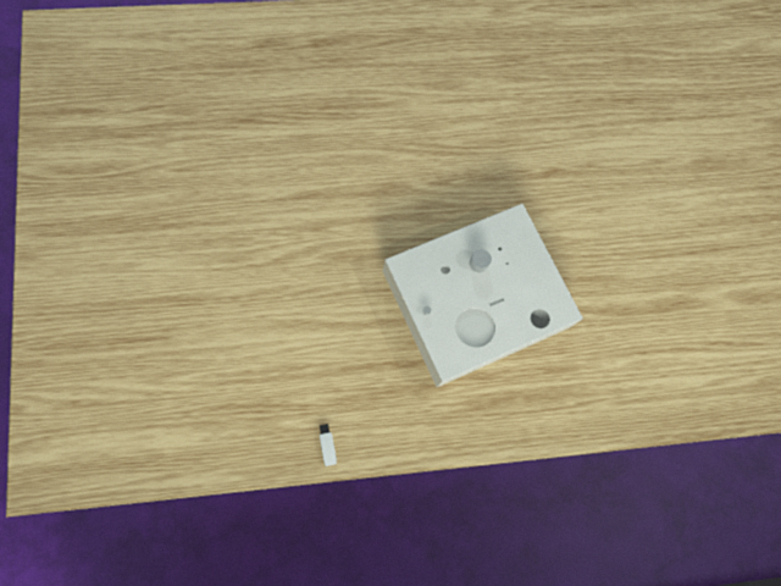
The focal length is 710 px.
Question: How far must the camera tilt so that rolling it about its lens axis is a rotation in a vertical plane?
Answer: 74°

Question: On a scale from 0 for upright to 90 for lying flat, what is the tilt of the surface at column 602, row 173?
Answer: 90°

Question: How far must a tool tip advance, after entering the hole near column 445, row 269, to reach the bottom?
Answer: 0.3 inches

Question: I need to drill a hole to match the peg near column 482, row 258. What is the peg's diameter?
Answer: 1.0 inches

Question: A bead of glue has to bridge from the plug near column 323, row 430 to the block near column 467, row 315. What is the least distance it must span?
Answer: 5.8 inches

